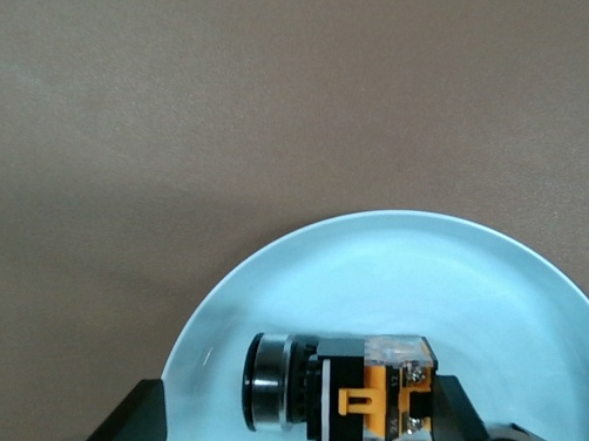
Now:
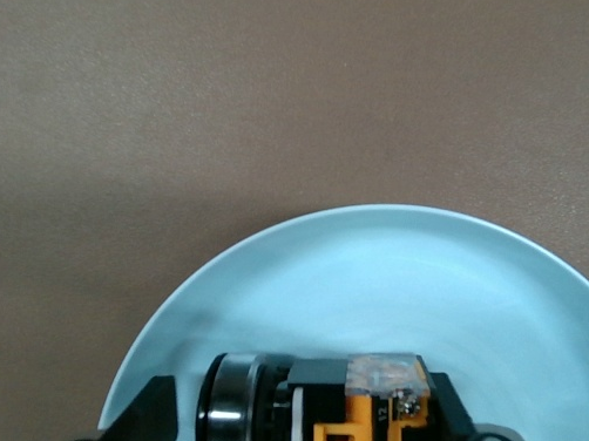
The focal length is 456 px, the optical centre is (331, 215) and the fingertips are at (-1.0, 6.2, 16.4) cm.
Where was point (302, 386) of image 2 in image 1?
[329, 358]
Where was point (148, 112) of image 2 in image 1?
[194, 128]
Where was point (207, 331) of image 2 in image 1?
[246, 315]
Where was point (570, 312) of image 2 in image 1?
[552, 302]
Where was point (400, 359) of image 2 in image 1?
[408, 339]
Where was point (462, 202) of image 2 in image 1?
[462, 207]
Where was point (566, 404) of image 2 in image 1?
[546, 378]
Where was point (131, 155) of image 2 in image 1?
[179, 165]
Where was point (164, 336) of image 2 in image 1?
[212, 317]
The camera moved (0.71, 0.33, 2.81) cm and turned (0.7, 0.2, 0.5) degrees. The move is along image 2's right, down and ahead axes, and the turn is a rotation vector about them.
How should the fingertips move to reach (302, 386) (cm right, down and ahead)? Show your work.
Same point in image 1: (329, 358)
Lens distortion: small
With the camera's turn undone = (329, 358) rotated by (-0.7, -0.2, -0.5) degrees = (329, 364)
Shift in x = 329 - 302 = 27 px
Pixels from centre = 329 - 331 = -2 px
Depth = (focal length × move right - pixels from centre × move ahead) / shift = (456 × 0.71 - (-2) × 2.81) / 27 = (323.76 - (-5.62)) / 27 = 329.38 / 27 = 12.2 cm
Right of the camera = (x - centre x) × depth / focal length = (302 - 331) × 12.2 / 456 = -0.8 cm
Down from the camera = (y - centre y) × depth / focal length = (386 - 215) × 12.2 / 456 = 4.6 cm
Offset = (right, down, depth) - fingertips = (-0.8, 4.6, 12.2) - (-1.0, 6.2, 16.4) = (0.2, -1.6, -4.2) cm
Between the fingers? no
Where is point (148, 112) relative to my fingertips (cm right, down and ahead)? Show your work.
Same point in image 1: (194, 128)
Lens distortion: small
With the camera's turn undone = (194, 128) rotated by (-0.7, -0.2, -0.5) degrees = (192, 135)
Shift in x = 192 - 148 = 44 px
Pixels from centre = 192 - 331 = -139 px
Depth = (focal length × move right - pixels from centre × move ahead) / shift = (456 × 0.71 - (-139) × 2.81) / 44 = (323.76 - (-390.59)) / 44 = 714.35 / 44 = 16.2 cm
Right of the camera = (x - centre x) × depth / focal length = (148 - 331) × 16.2 / 456 = -6.5 cm
Down from the camera = (y - centre y) × depth / focal length = (112 - 215) × 16.2 / 456 = -3.7 cm
Offset = (right, down, depth) - fingertips = (-6.5, -3.7, 16.2) - (-1.0, 6.2, 16.4) = (-5.5, -9.9, -0.2) cm
Between the fingers? no
